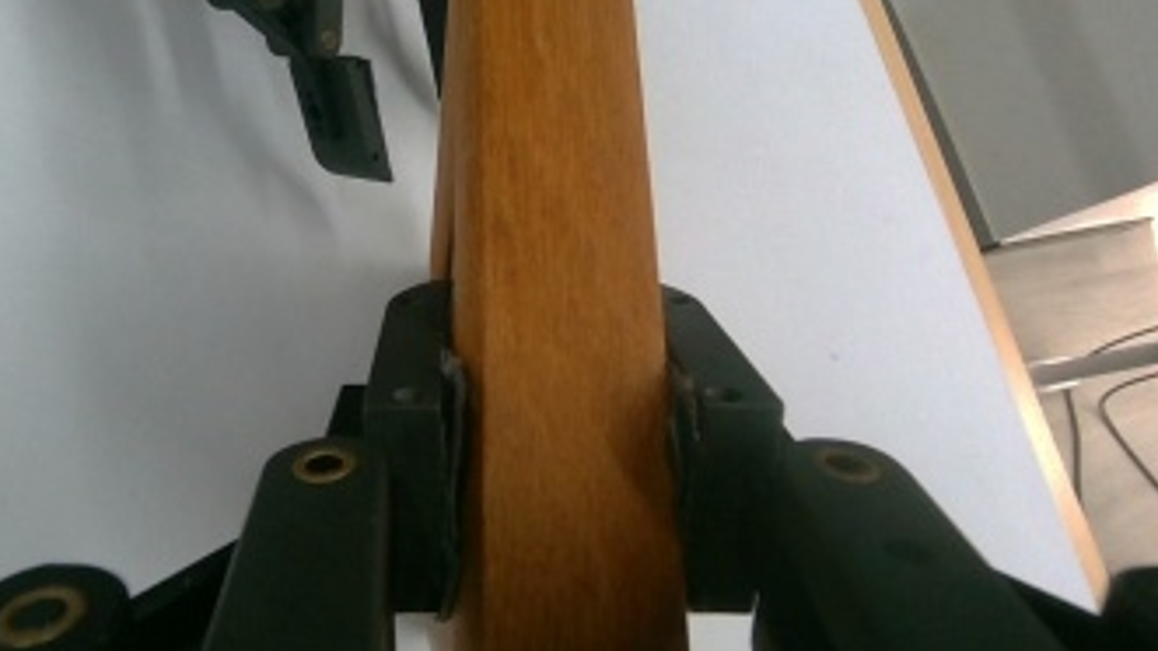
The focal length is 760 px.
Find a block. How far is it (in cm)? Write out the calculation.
Position in the image: (558, 232)
Opposite edges: (454, 306), (660, 296)
Size in the image = √((660 - 454)² + (306 - 296)²) = 206 px
True size ≈ 2.4 cm
Distance from the camera = focal length · true size / size in the image = 760 · 2.4 / 206 = 8.9 cm
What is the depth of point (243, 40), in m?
0.258
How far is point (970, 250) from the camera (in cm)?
44.6
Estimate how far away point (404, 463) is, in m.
0.077
